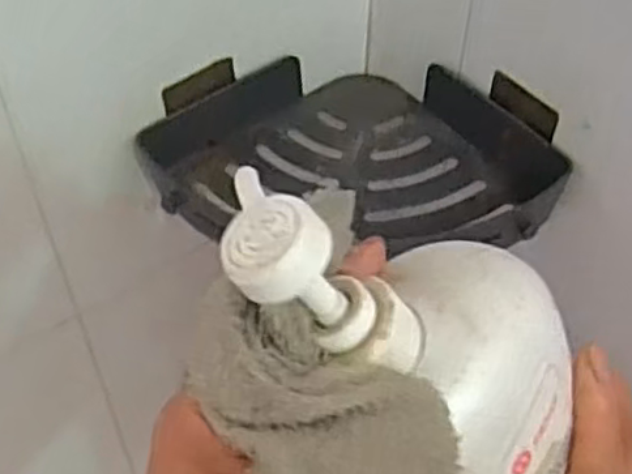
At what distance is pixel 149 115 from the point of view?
60.4 cm

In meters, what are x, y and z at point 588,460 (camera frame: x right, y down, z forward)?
(0.094, 0.077, 0.296)

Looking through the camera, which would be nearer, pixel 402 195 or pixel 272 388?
pixel 272 388

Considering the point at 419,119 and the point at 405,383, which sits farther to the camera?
the point at 419,119

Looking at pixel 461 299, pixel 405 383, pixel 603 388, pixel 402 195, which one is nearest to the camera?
pixel 405 383

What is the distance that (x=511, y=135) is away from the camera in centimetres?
61.4

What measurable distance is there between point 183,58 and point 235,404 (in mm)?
390

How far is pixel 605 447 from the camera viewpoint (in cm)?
29.4

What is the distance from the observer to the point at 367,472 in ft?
0.76

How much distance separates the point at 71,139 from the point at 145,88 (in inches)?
2.37

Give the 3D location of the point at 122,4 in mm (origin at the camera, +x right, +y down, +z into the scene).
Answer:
(-119, -143, 541)

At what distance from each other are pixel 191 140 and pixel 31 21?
16.1 centimetres

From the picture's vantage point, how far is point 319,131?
26.48 inches

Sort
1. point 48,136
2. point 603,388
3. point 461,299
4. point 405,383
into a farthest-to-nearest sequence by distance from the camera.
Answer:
point 48,136, point 603,388, point 461,299, point 405,383

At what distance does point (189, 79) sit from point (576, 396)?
39.6cm

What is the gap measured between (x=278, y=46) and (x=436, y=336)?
1.386ft

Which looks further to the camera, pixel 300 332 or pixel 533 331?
pixel 533 331

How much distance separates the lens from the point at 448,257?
28.5cm

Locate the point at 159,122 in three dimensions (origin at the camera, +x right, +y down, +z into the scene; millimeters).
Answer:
(-109, -80, 612)

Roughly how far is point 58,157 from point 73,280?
10.6 cm

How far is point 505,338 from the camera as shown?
0.870 ft

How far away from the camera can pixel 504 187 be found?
639 millimetres

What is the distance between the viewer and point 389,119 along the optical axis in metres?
0.68
